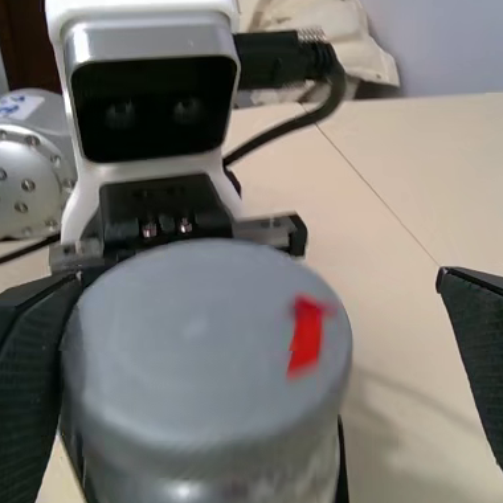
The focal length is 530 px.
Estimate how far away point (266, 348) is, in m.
0.08
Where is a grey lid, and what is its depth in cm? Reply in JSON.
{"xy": [176, 343], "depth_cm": 8.3}
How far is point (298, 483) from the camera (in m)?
0.08
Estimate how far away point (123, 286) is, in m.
0.09
